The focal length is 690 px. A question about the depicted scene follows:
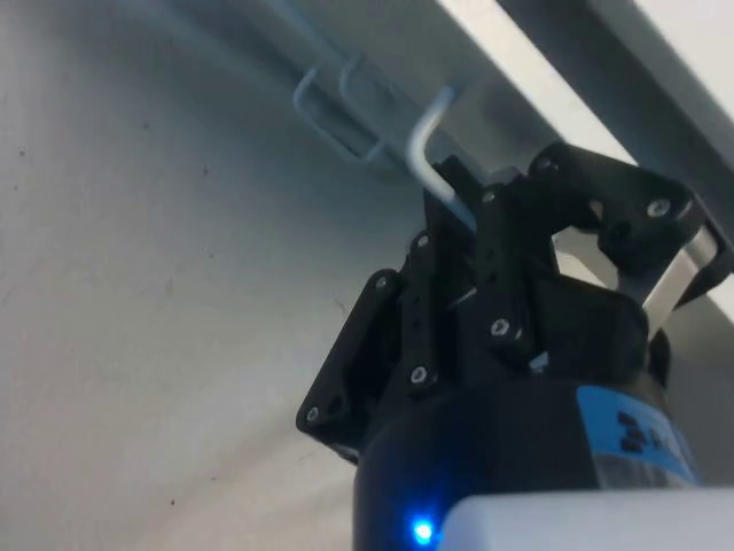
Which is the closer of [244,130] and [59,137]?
[59,137]

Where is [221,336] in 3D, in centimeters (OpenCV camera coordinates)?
(-10.9, 3.6, 51.7)

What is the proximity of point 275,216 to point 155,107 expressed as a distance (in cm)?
10.9

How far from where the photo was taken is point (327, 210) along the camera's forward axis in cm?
52.0

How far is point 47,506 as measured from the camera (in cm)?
50.4

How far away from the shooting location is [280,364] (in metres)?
0.537

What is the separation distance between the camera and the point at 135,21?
0.451 meters

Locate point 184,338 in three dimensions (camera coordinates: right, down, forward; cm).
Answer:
(-13.5, 3.6, 50.8)

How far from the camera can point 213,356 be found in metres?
0.518

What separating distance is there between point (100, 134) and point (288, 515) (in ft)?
1.065

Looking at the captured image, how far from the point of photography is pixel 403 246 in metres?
0.547

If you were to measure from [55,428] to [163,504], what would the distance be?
0.326ft

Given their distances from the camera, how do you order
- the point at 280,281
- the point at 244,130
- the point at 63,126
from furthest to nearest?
the point at 280,281
the point at 244,130
the point at 63,126

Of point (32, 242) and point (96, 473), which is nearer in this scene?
point (32, 242)

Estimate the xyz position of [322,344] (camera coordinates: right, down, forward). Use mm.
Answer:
(-36, 45, 544)

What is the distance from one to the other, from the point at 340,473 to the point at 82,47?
0.367 meters

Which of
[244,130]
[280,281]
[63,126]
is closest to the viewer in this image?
[63,126]

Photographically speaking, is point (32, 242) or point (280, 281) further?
point (280, 281)

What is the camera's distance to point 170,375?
1.677 ft

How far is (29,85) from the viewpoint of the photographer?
0.440m

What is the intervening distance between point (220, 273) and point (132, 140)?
4.26 inches

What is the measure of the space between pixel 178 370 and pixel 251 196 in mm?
138

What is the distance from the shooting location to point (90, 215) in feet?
1.537
